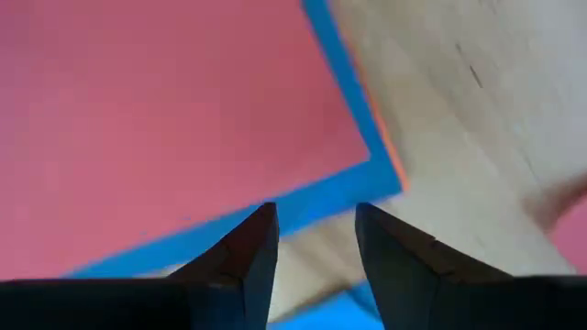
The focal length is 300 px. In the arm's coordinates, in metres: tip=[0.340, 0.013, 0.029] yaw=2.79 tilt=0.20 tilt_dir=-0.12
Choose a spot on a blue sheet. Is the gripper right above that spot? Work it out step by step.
Blue sheet: pixel (344, 187)
Spot straight below the gripper: (331, 177)
Error right in the image: about 0.006 m
Error up in the image: about -0.004 m
Image right, in the arm's axes = (cos(yaw), sin(yaw)) = (cos(2.79), sin(2.79)) = (-0.939, 0.344)
Image up, in the arm's axes = (-sin(yaw), cos(yaw)) = (-0.344, -0.939)
Move = error right * image right + error up * image up = 0.006 * (-0.939, 0.344) + (-0.004) * (-0.344, -0.939) = (-0.004, 0.006) m
Goal = tip + move = (0.340, 0.013) + (-0.004, 0.006) = (0.336, 0.019) m
Length of the move = sqrt((-0.004)^2 + 0.006^2) = 0.007 m
Lined up (within 0.02 m)? 0.007 < 0.02, so yes
